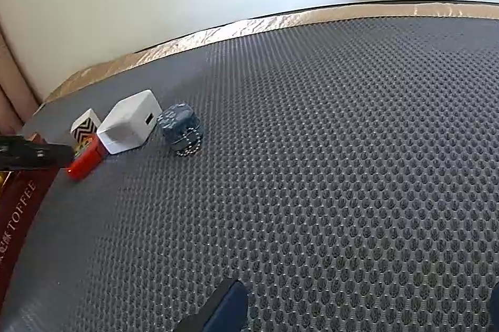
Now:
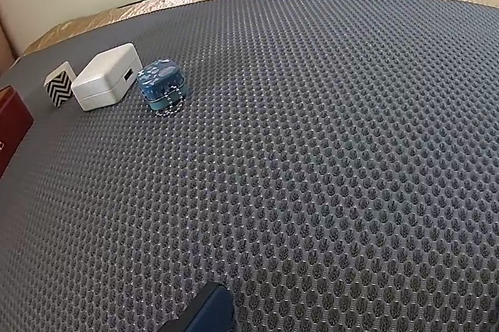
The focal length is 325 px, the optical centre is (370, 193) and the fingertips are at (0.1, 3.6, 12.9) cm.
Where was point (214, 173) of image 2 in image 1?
[231, 204]
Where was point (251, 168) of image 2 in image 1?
[263, 198]
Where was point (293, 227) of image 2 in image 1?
[300, 248]
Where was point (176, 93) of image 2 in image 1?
[193, 134]
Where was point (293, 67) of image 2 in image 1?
[298, 101]
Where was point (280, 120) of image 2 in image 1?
[287, 152]
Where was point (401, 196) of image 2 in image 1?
[397, 212]
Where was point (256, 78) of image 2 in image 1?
[265, 114]
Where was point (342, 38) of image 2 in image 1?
[343, 68]
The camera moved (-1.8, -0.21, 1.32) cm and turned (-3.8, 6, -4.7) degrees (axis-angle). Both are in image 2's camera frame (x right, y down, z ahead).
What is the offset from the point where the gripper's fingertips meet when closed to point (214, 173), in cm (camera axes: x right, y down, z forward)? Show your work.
Same point in image 1: (231, 204)
Lens distortion: too large to triangulate
Depth by eye ~ 15.3 cm
Right of the camera ~ -8.0 cm
Down from the camera ~ -1.1 cm
From the fingertips = (right, down, depth) - fingertips = (-8.0, -1.1, 15.3) - (0.1, 3.6, 12.9) = (-8.1, -4.7, 2.4) cm
If I closed now, would that point be between the fingertips? no
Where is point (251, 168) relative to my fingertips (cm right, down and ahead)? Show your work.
Same point in image 1: (263, 198)
Lens distortion: small
With the camera's turn undone = (263, 198) rotated by (3.8, -6, 4.7) degrees = (224, 166)
Shift in x = 224 - 251 = -27 px
Pixels from centre = 224 - 370 = -146 px
Depth = (focal length * move right - pixels from centre * move ahead) / shift = (325 * (-1.8) - (-146) * 1.32) / (-27) = (-585 - (-192.72)) / (-27) = -392.28 / (-27) = 14.5 cm
Right of the camera ~ -5.6 cm
Down from the camera ~ -1.2 cm
From the fingertips = (right, down, depth) - fingertips = (-5.6, -1.2, 14.5) - (0.1, 3.6, 12.9) = (-5.7, -4.8, 1.6) cm
If I closed now, would that point be between the fingertips? no
